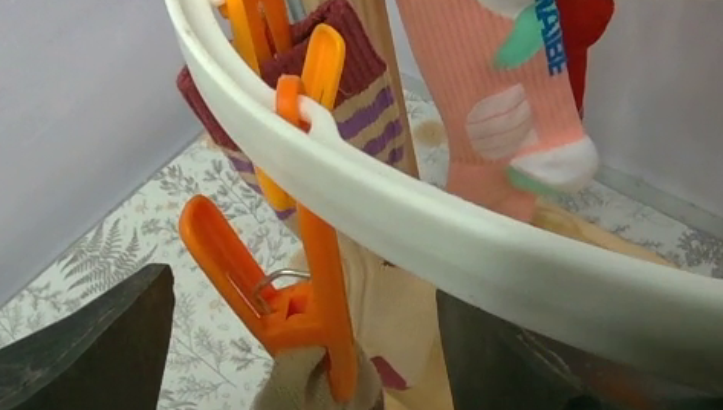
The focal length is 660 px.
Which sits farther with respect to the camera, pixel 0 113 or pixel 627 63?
pixel 0 113

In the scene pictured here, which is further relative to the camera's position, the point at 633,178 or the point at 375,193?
the point at 633,178

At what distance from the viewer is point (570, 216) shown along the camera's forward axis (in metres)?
0.589

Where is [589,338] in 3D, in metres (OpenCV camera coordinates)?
(0.033, 0.019, 0.099)

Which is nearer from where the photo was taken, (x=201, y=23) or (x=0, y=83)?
(x=201, y=23)

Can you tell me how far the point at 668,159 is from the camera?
0.625m

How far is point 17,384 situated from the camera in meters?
0.077

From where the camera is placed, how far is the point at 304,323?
0.158 m

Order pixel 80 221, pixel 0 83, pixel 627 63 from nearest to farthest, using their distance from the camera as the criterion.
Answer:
pixel 627 63, pixel 0 83, pixel 80 221

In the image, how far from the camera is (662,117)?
1.970ft

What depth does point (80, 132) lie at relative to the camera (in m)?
0.739

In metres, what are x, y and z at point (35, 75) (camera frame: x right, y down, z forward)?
(-0.344, -0.136, 0.668)

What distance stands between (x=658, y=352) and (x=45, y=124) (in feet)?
2.396

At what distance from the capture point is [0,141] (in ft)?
2.208

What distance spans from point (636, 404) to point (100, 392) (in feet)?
0.236

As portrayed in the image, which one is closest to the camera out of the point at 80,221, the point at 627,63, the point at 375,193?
the point at 375,193

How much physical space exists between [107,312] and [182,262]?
0.613 meters

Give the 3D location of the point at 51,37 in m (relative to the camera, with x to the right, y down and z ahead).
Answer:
(-0.324, -0.175, 0.661)

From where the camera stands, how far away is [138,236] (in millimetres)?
733

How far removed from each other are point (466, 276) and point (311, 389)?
2.86 inches

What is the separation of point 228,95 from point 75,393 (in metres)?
0.071

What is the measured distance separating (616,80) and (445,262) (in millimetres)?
560

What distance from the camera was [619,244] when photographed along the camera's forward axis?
566 millimetres
